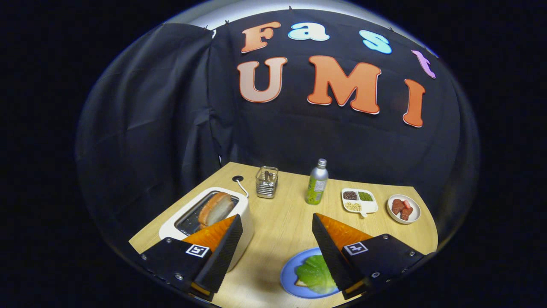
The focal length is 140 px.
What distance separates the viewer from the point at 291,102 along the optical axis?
0.680 meters

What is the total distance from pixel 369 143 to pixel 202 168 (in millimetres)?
1087

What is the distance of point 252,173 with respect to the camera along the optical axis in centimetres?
70.6

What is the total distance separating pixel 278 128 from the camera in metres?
0.778

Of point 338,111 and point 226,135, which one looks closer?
point 338,111

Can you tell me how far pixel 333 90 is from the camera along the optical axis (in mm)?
563

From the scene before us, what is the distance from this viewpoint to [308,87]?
23.98 inches

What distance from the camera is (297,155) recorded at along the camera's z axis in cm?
80.0

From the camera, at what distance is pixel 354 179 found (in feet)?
2.352

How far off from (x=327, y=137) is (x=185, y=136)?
854 millimetres

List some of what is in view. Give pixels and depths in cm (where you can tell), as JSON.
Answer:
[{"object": "toaster", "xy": [208, 218], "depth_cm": 17.8}, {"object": "leafy greens", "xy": [315, 270]}, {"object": "bread", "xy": [301, 282]}]

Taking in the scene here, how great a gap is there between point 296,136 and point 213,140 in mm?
590

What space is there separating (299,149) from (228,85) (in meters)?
0.699

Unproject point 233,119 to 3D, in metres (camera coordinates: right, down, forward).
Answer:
(-0.302, -0.323, 0.907)

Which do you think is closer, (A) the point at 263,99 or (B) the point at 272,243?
(B) the point at 272,243

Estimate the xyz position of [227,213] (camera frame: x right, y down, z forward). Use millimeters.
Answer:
(-95, 117, 235)

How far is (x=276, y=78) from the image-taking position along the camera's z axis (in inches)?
25.51

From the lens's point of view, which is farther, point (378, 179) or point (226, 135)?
point (226, 135)
